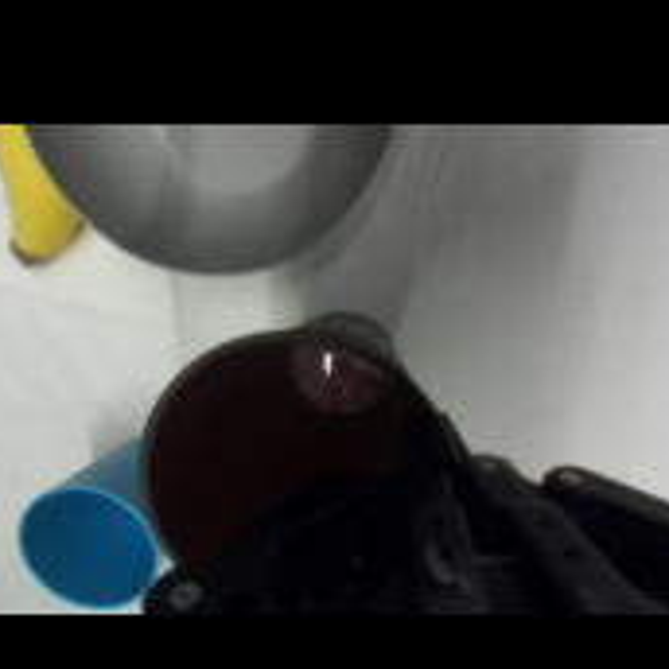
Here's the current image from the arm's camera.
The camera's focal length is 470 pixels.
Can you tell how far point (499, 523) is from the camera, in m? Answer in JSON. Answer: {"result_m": 0.093}
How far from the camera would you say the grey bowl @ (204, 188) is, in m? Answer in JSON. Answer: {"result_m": 0.278}
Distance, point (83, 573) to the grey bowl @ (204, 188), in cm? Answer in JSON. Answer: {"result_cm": 24.1}
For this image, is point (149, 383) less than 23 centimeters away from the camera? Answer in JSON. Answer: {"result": false}
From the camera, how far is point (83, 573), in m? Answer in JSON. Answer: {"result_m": 0.278}
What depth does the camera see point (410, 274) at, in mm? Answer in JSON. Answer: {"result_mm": 284}
